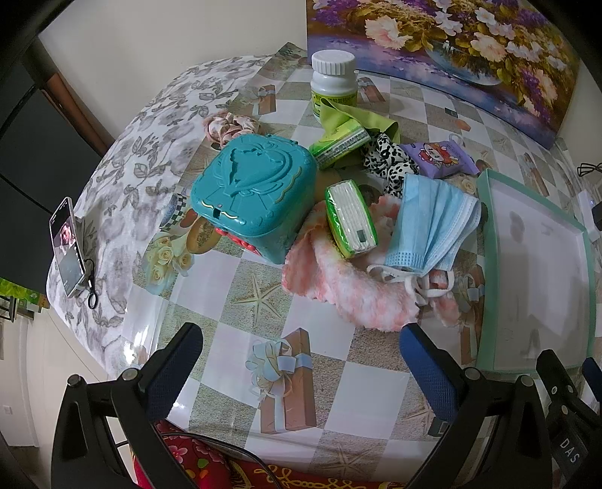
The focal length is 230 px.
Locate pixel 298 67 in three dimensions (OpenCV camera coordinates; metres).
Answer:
(-0.004, -0.386, 0.349)

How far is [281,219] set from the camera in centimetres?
14.5

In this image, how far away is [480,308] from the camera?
0.182m

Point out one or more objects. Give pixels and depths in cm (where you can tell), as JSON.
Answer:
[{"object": "green tissue pack", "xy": [351, 220], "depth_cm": 14.3}, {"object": "purple cartoon packet", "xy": [444, 156], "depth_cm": 21.4}, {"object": "black-and-white spotted fabric", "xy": [391, 158], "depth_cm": 19.2}, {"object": "pink scrunchie", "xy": [229, 126], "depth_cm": 26.0}, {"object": "green cloth", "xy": [361, 118]}, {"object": "white-capped bottle", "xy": [333, 82], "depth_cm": 20.5}]

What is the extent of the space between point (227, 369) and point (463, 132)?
0.449 m

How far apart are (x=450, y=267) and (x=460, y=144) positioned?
234 millimetres

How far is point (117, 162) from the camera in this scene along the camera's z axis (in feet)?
1.049

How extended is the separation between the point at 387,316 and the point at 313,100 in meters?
0.263

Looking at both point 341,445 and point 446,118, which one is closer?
point 341,445

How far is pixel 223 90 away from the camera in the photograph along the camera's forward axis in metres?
0.345

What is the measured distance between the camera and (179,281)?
220 millimetres

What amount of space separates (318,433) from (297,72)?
1.790 feet

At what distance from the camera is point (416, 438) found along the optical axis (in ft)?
0.476

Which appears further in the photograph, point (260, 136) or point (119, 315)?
point (119, 315)

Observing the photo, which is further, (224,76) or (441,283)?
(224,76)

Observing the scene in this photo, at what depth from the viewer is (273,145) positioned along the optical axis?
15.8cm

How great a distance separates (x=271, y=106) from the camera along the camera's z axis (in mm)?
302

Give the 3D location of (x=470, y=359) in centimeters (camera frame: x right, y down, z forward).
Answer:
(16.9, 10.0, 16.7)
